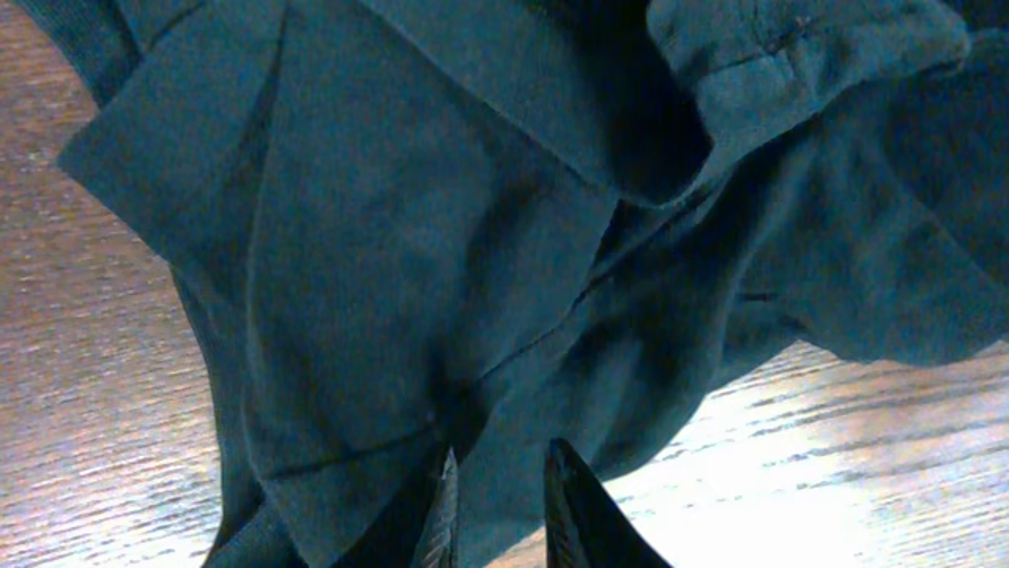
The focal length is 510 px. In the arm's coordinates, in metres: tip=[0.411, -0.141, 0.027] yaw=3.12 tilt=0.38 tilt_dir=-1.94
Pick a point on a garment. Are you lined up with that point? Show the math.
Garment: at (495, 246)
Going straight down, the gripper lands at: (484, 410)
Offset right in the picture ~ 0.002 m
Offset up in the picture ~ 0.040 m
Picture right, in the arm's axes = (cos(yaw), sin(yaw)) = (cos(3.12), sin(3.12)) = (-1.000, 0.022)
Picture up, in the arm's axes = (-sin(yaw), cos(yaw)) = (-0.022, -1.000)
Move = offset right * picture right + offset up * picture up = 0.002 * (-1.000, 0.022) + 0.040 * (-0.022, -1.000) = (-0.003, -0.040) m
New position = tip + move = (0.411, -0.141) + (-0.003, -0.040) = (0.408, -0.181) m
Length of the move = sqrt((-0.003)**2 + (-0.040)**2) = 0.040 m
Lined up (within 0.02 m)? 0.040 >= 0.02, so no
